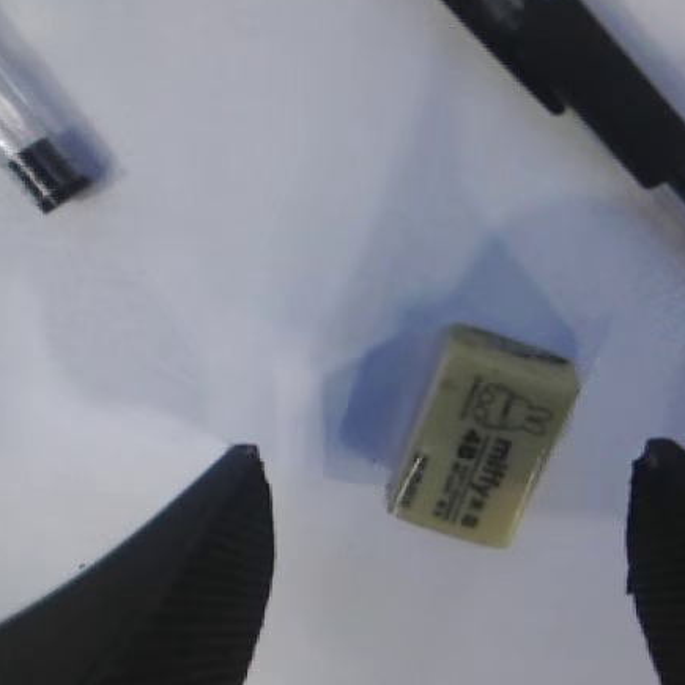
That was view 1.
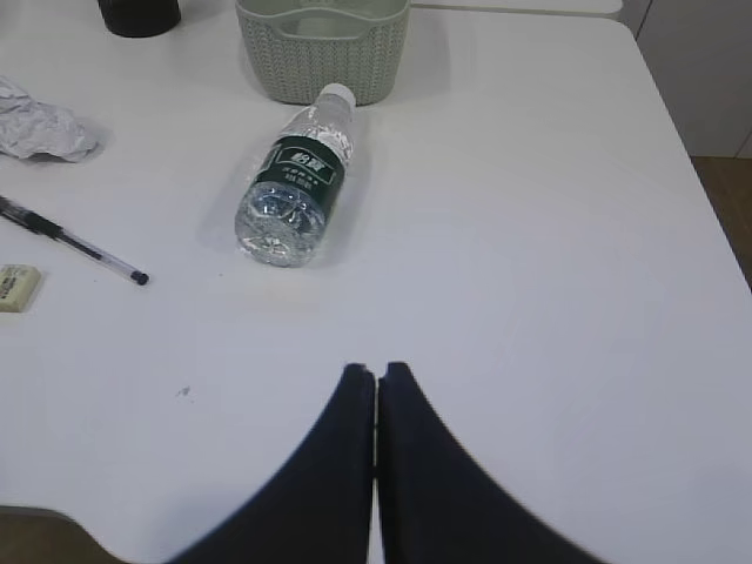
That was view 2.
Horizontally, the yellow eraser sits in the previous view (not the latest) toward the right.
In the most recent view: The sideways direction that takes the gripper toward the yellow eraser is left.
